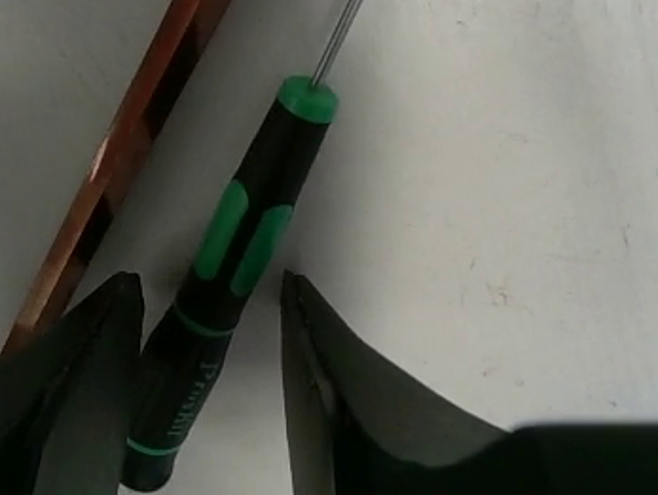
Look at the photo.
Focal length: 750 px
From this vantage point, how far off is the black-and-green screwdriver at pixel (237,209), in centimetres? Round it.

Looks like 12 cm.

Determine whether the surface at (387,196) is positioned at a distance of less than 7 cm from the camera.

No.

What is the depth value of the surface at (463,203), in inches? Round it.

Roughly 5 in from the viewpoint.

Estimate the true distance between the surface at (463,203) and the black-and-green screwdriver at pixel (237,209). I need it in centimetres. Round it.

I'd say 4 cm.

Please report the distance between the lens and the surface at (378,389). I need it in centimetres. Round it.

9 cm.

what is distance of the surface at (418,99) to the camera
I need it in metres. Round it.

Depth: 0.12 m.

